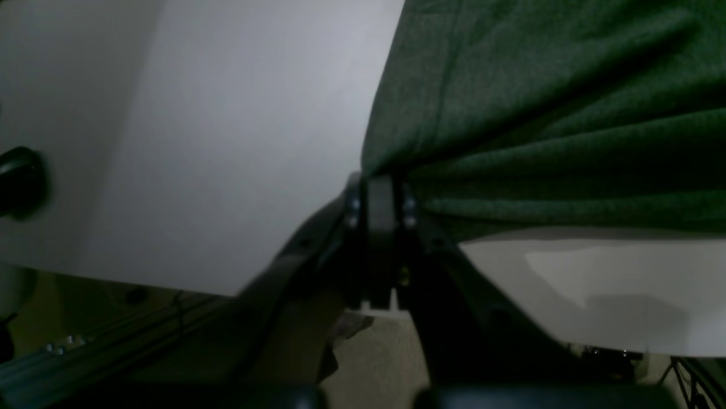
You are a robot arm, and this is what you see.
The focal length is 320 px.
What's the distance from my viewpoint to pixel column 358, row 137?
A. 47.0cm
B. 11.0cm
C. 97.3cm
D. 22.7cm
D. 22.7cm

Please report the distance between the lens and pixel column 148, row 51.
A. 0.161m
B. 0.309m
B. 0.309m

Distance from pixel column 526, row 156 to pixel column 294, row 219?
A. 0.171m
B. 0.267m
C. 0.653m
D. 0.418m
A. 0.171m

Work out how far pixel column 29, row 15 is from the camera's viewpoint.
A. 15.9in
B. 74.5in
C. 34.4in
A. 15.9in

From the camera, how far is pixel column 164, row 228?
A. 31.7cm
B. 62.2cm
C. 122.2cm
A. 31.7cm

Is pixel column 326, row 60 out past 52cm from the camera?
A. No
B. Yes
A. No

